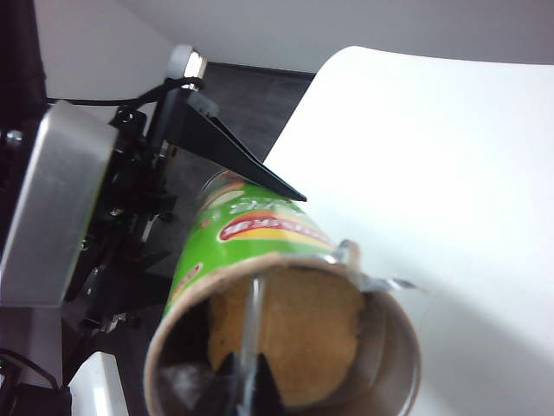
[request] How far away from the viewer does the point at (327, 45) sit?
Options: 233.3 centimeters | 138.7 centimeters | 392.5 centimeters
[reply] 138.7 centimeters
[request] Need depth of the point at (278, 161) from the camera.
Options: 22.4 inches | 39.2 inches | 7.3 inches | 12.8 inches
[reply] 22.4 inches
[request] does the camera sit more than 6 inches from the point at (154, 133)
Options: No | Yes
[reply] Yes
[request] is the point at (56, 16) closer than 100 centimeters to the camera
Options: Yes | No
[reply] No
